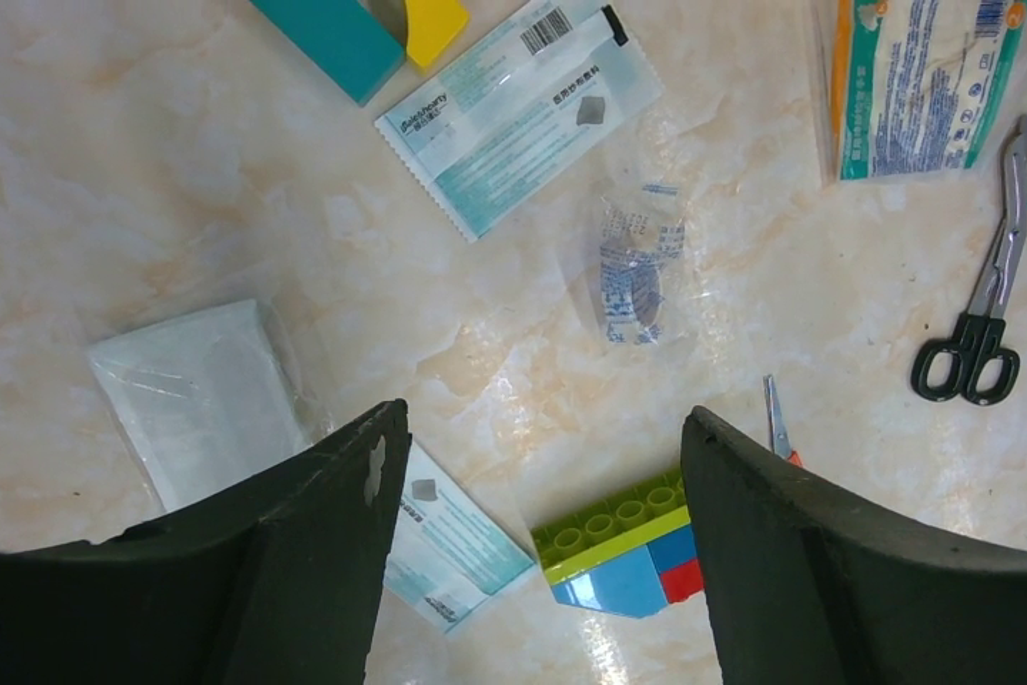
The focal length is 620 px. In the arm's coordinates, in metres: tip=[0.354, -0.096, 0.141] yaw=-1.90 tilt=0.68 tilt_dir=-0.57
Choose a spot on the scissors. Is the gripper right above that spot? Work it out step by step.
Scissors: pixel (972, 348)
Where the gripper would land: (487, 326)
Error right in the picture ≈ 0.253 m
Error up in the picture ≈ -0.022 m
Picture right, in the arm's axes = (cos(yaw), sin(yaw)) = (cos(-1.90), sin(-1.90)) = (-0.323, -0.946)
Picture up, in the arm's axes = (-sin(yaw), cos(yaw)) = (0.946, -0.323)
Move = error right * picture right + error up * picture up = 0.253 * (-0.323, -0.946) + (-0.022) * (0.946, -0.323) = (-0.103, -0.232) m
Target = tip + move = (0.354, -0.096) + (-0.103, -0.232) = (0.251, -0.328) m
Distance to move = sqrt((-0.103)^2 + (-0.232)^2) = 0.254 m
Lined up (within 0.02 m)? 0.254 >= 0.02, so no
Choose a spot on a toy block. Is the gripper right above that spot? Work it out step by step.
Toy block: pixel (619, 588)
Where the gripper would land: (487, 326)
Error right in the picture ≈ 0.056 m
Error up in the picture ≈ -0.120 m
Picture right, in the arm's axes = (cos(yaw), sin(yaw)) = (cos(-1.90), sin(-1.90)) = (-0.323, -0.946)
Picture up, in the arm's axes = (-sin(yaw), cos(yaw)) = (0.946, -0.323)
Move = error right * picture right + error up * picture up = 0.056 * (-0.323, -0.946) + (-0.120) * (0.946, -0.323) = (-0.132, -0.014) m
Target = tip + move = (0.354, -0.096) + (-0.132, -0.014) = (0.222, -0.110) m
Distance to move = sqrt((-0.132)^2 + (-0.014)^2) = 0.133 m
Lined up (within 0.02 m)? 0.133 >= 0.02, so no
